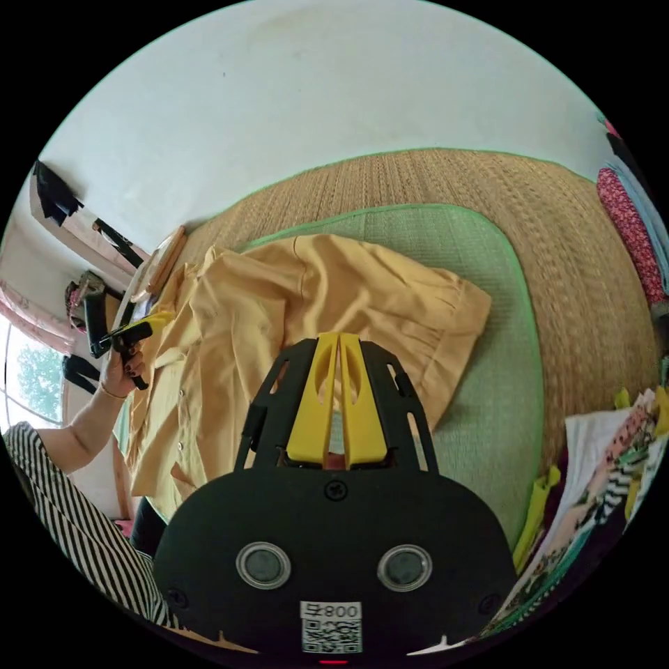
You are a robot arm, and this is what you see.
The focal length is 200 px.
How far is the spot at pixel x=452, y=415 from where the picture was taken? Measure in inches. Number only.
7.2

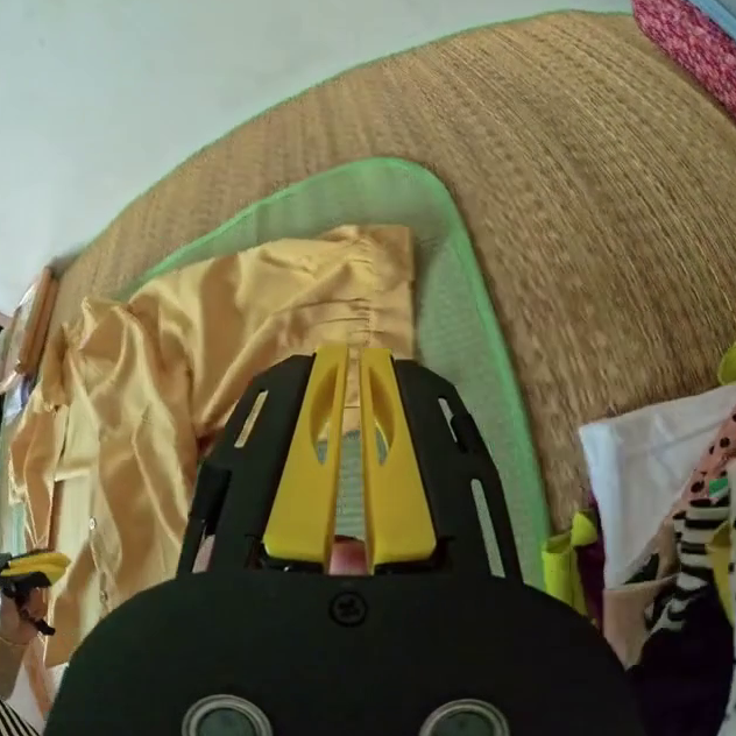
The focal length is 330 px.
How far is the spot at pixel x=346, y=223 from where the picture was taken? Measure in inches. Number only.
13.5

